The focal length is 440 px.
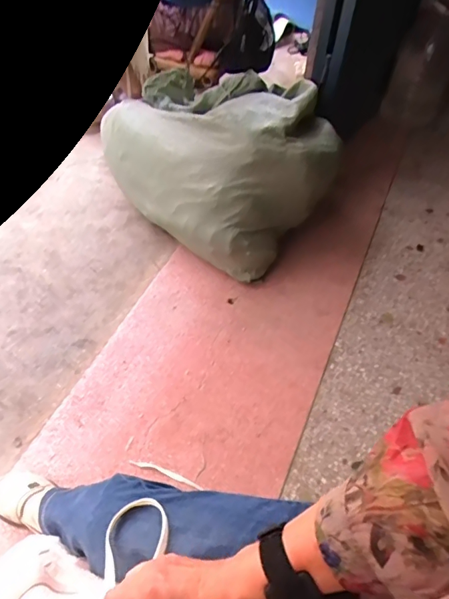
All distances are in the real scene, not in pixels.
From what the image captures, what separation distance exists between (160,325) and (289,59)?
64.81 inches

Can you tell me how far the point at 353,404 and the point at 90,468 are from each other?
1.925ft

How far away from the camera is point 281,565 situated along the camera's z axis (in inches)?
12.38

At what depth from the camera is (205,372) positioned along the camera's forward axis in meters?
1.03

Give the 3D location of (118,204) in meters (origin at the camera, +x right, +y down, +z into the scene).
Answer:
(-0.350, -0.314, 1.455)

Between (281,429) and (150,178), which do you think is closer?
(281,429)

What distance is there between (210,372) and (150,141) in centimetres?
61.8

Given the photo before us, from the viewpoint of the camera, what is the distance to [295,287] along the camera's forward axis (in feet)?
4.02

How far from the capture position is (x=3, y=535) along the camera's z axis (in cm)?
80.6

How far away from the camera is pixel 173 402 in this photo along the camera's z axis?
98.3cm

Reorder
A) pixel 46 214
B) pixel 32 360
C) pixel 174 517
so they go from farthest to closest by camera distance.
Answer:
pixel 46 214, pixel 32 360, pixel 174 517

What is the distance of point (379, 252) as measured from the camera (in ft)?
4.34

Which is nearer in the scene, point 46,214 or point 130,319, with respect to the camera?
point 130,319

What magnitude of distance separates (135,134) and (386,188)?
2.747 ft

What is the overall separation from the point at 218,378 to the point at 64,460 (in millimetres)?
368

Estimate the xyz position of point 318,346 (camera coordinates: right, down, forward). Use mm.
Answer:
(236, 118, 1108)

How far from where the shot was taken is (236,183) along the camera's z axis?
1.06 metres

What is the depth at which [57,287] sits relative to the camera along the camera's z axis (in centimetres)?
124.0

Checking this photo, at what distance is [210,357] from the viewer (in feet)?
3.46

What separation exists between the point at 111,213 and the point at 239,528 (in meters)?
1.19

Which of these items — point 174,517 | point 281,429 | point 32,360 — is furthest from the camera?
point 32,360

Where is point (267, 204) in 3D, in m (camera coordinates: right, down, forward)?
(0.109, -0.240, 1.117)
